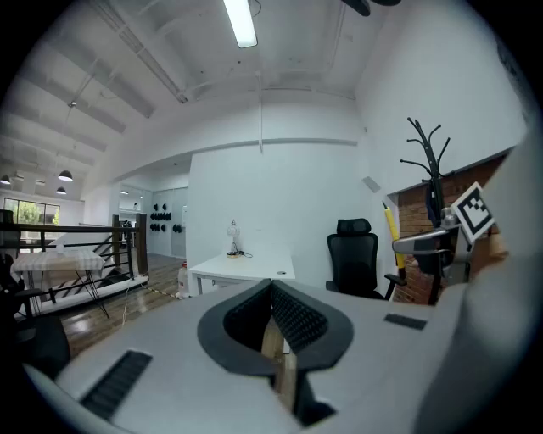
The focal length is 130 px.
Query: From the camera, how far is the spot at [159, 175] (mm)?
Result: 3957
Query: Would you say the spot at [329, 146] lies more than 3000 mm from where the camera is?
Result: no
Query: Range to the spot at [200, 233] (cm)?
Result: 152.9
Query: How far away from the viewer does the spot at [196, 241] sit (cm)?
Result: 153.1
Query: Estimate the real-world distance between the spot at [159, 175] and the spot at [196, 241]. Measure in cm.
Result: 462.4
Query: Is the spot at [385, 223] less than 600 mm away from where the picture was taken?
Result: no
